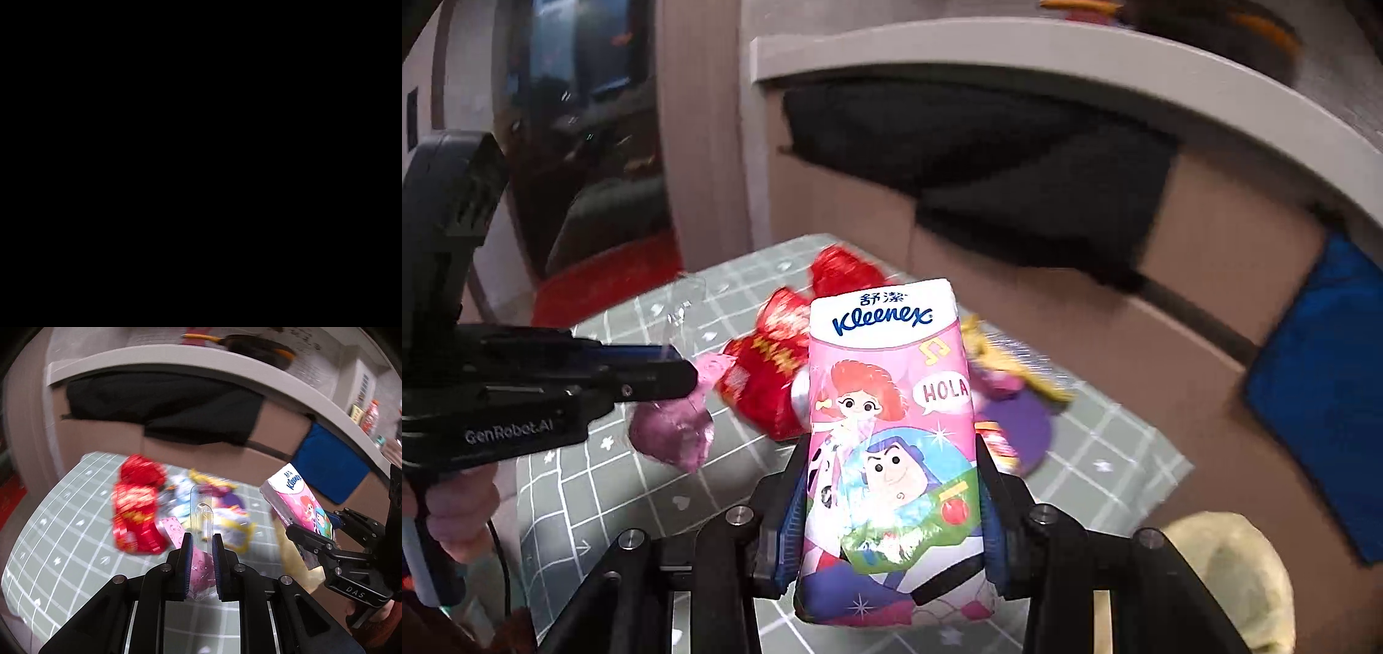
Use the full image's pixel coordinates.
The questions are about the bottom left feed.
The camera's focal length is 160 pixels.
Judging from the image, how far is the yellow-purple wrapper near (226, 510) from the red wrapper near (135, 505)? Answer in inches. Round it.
The distance is about 7 inches.

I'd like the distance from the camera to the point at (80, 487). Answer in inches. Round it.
12 inches.

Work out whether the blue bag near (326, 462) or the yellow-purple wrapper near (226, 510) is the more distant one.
I think the blue bag.

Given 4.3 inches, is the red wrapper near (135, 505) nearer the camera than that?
No.

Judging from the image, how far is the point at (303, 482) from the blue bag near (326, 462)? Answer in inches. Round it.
I'd say 15 inches.

